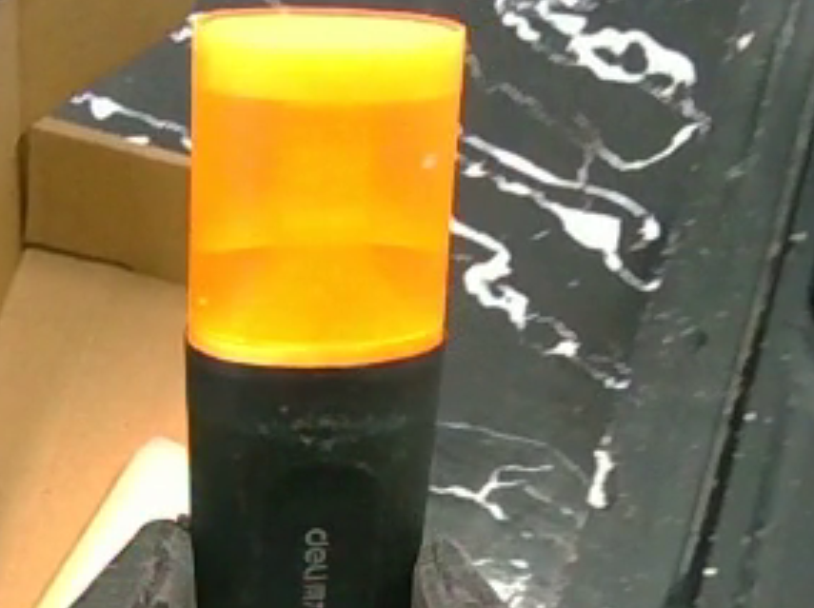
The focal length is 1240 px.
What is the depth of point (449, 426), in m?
0.349
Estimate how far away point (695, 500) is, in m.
0.361
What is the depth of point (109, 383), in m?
0.331
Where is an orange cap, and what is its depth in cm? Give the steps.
Pixel: (324, 198)
Opposite edges: (320, 365), (330, 11)
Span in pixels = √((330 - 320)² + (365 - 11)²) = 354 px
Physical span ≈ 3.4 cm
Distance = focal length · physical span / span in pixels = 1240 · 3.4 / 354 = 11.9 cm
